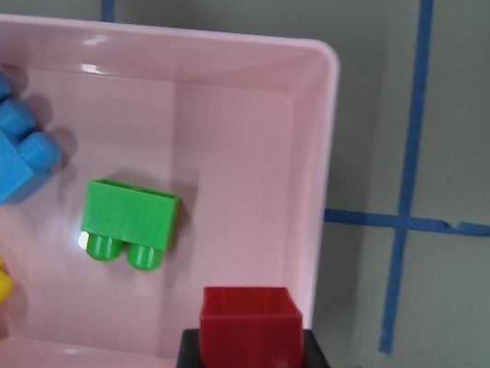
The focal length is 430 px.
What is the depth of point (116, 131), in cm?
33.6
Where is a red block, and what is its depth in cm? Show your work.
Position in the image: (251, 334)
Edge pixels: (200, 354), (303, 354)
Apparent size = 303 - 200 = 103 px
True size ≈ 3.3 cm
Depth = focal length × true size / apparent size = 430 × 3.3 / 103 = 13.8 cm
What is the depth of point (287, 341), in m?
0.14
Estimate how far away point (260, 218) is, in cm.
33.3
